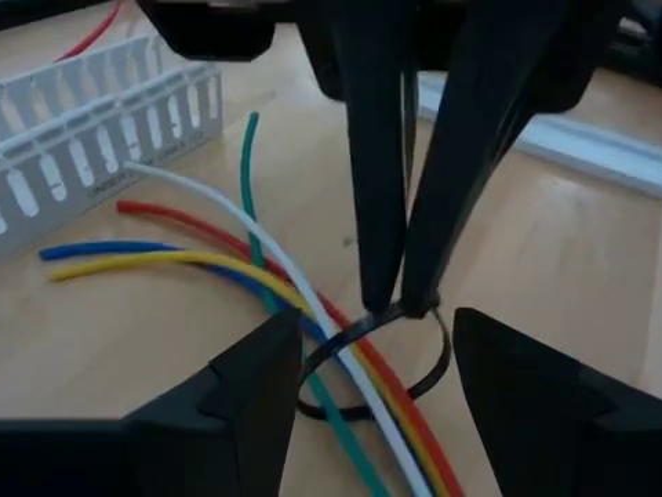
> Which is nearer to us in this shot, the white slotted channel at pixel [22, 138] or the point at [244, 421]? Return JSON.
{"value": "point at [244, 421]"}
> Need depth of the point at [607, 345] from the camera. Report lengths in mm. Return JSON.
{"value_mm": 198}
> What's the camera depth reading for the point at [311, 221], in mm? Return JSON.
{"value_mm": 235}
> What depth does the camera see the point at [584, 181] at, in mm? Return JSON.
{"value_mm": 286}
